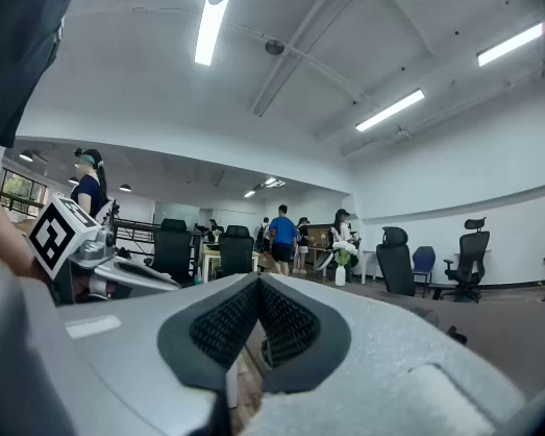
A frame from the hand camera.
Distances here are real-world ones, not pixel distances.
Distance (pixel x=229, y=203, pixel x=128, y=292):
4.69 m
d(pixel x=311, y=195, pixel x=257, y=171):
3.08 m
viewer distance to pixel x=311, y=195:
5.31 m
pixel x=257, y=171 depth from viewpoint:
2.66 m
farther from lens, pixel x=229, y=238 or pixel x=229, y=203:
pixel x=229, y=203
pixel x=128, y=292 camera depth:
0.12 m
